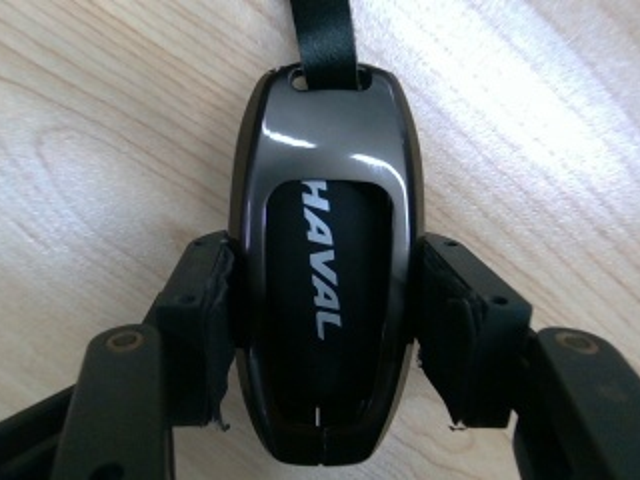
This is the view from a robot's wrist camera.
In camera coordinates, the surface at (373, 279) has a depth of 8.3 centimeters.
Along the camera's viewing axis, the surface at (321, 315) is 8.5 centimeters out.
Along the camera's viewing axis, the surface at (473, 173) is 11.0 centimeters out.
The camera depth at the surface at (325, 111) is 7.7 centimeters.
The camera depth at the surface at (465, 21) is 10.2 centimeters.
From the viewpoint of this photo, the surface at (577, 47) is 10.4 centimeters away.
Relative to the camera, the surface at (5, 149) sits at a depth of 10.6 centimeters.
As the crow flies, the surface at (325, 111) to the surface at (465, 21) is 4.9 centimeters.
